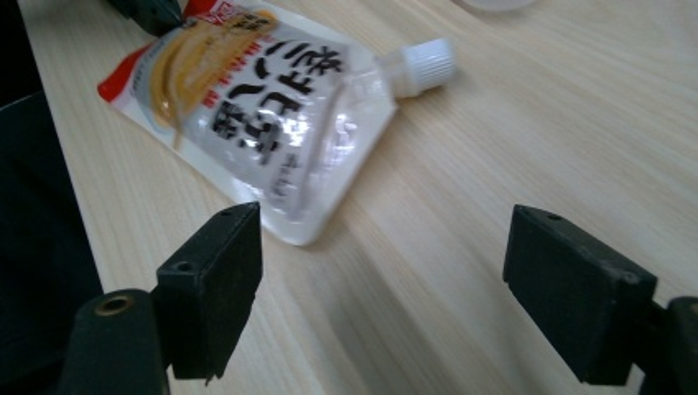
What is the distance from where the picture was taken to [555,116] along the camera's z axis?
133 millimetres

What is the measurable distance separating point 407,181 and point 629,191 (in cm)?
7.2

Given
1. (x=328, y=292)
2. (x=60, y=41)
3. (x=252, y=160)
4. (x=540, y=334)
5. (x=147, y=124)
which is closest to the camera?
(x=540, y=334)

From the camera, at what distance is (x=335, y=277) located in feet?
0.42

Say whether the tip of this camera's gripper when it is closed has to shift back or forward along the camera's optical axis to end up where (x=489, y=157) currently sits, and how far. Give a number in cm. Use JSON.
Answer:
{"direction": "forward", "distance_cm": 2.0}

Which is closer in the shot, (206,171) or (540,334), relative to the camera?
(540,334)

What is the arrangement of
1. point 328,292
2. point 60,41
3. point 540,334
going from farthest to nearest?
1. point 60,41
2. point 328,292
3. point 540,334

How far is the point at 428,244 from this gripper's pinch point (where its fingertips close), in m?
0.02

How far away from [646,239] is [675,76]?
6.6 centimetres

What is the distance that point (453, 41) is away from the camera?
0.519ft

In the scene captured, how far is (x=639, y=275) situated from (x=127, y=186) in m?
0.19

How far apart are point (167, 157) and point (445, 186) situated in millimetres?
129

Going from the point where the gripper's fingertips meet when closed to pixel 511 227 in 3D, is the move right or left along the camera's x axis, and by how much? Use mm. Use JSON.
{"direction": "right", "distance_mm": 33}

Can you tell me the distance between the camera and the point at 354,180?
5.55 inches

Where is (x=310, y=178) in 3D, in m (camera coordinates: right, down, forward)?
(-0.016, -0.008, 0.145)

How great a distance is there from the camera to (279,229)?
0.458 ft

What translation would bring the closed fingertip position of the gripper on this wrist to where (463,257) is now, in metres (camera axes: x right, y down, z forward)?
(0.029, 0.014, 0.007)

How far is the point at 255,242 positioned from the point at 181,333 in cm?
3.0

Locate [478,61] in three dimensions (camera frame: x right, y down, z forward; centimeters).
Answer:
(5.5, -5.7, 15.1)

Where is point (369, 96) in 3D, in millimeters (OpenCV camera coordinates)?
(9, -42, 149)

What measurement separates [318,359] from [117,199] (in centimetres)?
12.2

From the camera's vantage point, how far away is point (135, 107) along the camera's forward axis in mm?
181

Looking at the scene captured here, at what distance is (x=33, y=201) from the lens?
9.22 inches

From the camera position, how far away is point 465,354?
0.352 feet

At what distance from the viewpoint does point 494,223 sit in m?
0.12

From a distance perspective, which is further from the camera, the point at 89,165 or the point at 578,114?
the point at 89,165

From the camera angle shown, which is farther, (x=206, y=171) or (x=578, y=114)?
(x=206, y=171)
